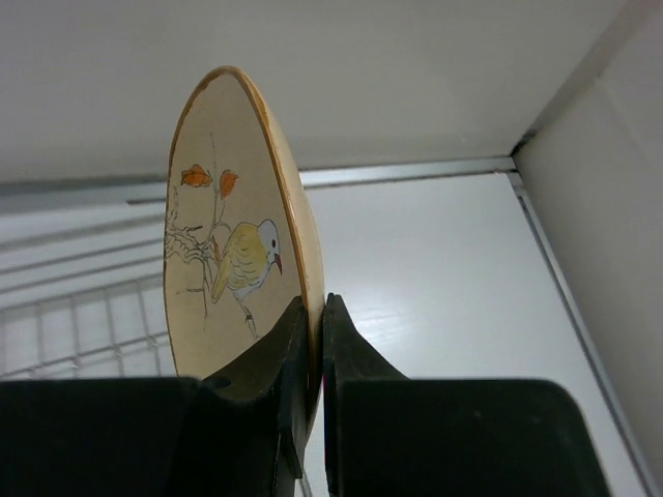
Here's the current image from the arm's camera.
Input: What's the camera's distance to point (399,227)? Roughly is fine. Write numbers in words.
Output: fifty-three centimetres
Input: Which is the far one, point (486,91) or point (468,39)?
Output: point (486,91)
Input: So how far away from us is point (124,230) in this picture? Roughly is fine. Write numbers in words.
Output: forty-six centimetres
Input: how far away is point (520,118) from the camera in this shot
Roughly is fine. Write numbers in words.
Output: fifty-six centimetres
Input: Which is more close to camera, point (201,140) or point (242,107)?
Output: point (242,107)
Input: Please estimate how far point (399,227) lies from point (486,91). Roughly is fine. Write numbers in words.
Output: nineteen centimetres
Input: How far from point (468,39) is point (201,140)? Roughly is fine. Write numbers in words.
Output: thirty-three centimetres
